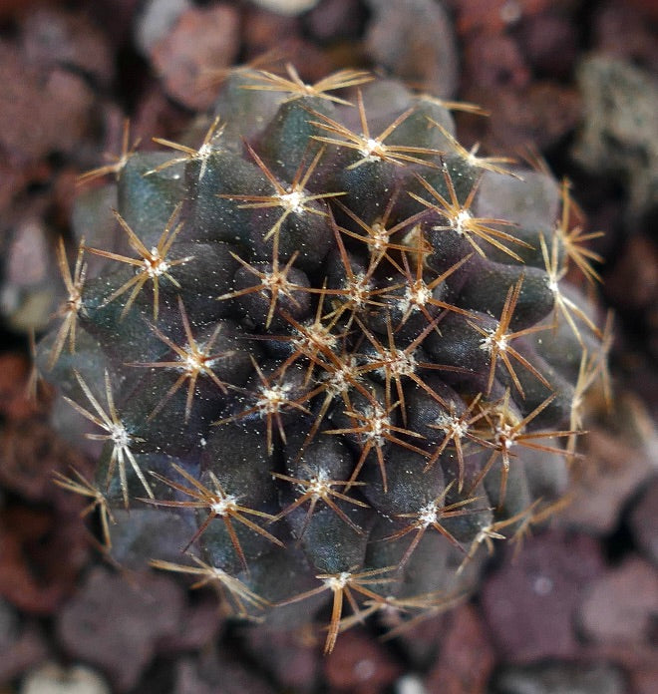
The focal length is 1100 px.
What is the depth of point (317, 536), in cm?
8.6
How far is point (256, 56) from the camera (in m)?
0.121
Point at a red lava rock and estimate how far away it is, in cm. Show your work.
Pixel: (540, 596)
Opposite edges: (504, 657), (576, 534)
Apparent size = sqrt((576 - 504)**2 + (657 - 534)**2) = 143 px
Physical size ~ 1.5 cm
Distance from the camera = focal length * physical size / apparent size = 1100 * 1.5 / 143 = 11.5 cm
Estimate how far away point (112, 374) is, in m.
0.091
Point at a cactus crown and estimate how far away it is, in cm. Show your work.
Pixel: (326, 350)
Opposite edges: (234, 613), (414, 95)
Apparent size = sqrt((414 - 234)**2 + (613 - 95)**2) = 548 px
Physical size ~ 4.3 cm
Distance from the camera = focal length * physical size / apparent size = 1100 * 4.3 / 548 = 8.6 cm
